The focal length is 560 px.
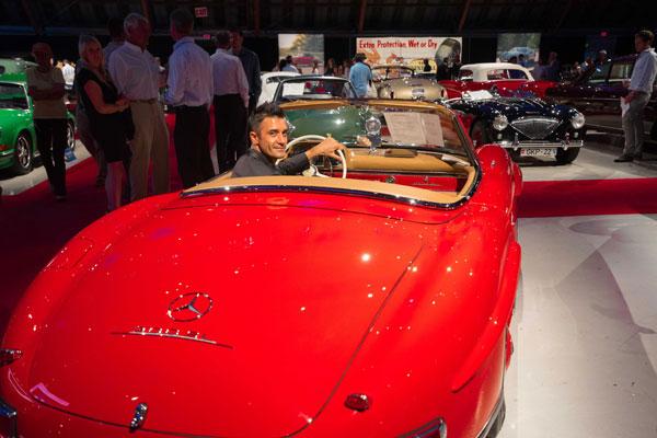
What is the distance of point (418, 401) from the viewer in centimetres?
147

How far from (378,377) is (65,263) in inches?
54.7

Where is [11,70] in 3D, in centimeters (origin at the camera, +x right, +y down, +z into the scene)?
(-594, -278, 1045)

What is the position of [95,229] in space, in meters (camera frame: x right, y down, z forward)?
(-1.04, 0.05, 2.49)

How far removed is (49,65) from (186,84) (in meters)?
1.87

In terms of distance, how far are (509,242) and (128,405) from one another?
5.47ft

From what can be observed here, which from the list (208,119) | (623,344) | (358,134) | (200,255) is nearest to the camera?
(200,255)

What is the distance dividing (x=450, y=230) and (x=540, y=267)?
82.1 inches

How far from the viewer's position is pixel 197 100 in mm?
5184

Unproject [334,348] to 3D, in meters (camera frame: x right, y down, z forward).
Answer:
(0.02, 0.37, 1.58)

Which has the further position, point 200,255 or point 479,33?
point 479,33

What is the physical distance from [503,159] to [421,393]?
2.50m

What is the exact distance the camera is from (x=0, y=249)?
4516mm

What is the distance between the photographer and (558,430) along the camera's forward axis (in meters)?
2.25

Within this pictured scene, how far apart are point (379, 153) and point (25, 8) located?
22.3 metres

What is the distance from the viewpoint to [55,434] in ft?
4.73

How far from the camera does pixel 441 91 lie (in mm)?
11914

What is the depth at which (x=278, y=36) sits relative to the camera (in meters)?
22.4

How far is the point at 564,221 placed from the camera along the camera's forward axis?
16.8 feet

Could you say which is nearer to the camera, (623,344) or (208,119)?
(623,344)

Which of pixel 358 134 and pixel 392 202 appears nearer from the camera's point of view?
pixel 392 202

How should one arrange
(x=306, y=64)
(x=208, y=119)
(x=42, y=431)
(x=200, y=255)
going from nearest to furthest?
(x=42, y=431), (x=200, y=255), (x=208, y=119), (x=306, y=64)

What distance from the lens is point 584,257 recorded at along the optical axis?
4195 mm
